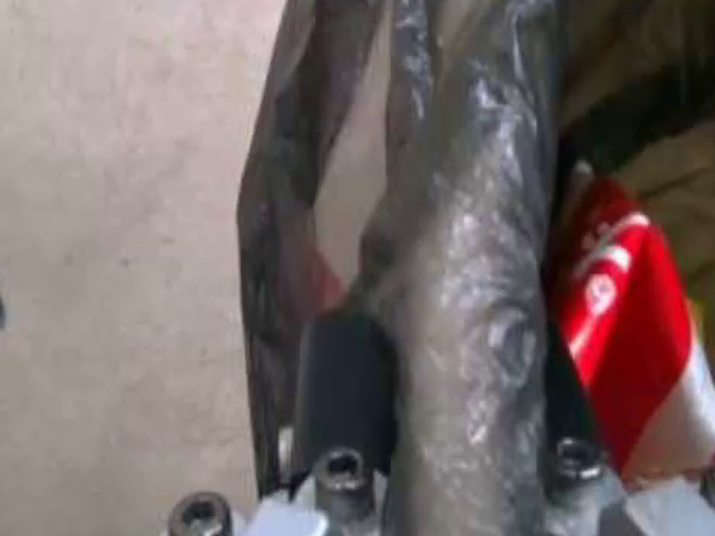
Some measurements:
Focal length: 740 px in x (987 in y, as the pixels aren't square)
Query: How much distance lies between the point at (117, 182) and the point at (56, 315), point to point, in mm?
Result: Roughly 107 mm in a straight line.
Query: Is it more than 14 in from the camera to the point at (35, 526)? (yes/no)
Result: yes
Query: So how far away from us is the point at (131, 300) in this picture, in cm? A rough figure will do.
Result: Maybe 59 cm.
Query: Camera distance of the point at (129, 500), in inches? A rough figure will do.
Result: Its depth is about 21 in.
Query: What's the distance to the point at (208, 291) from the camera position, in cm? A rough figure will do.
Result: It's 60 cm away.
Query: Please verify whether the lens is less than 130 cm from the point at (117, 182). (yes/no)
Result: yes
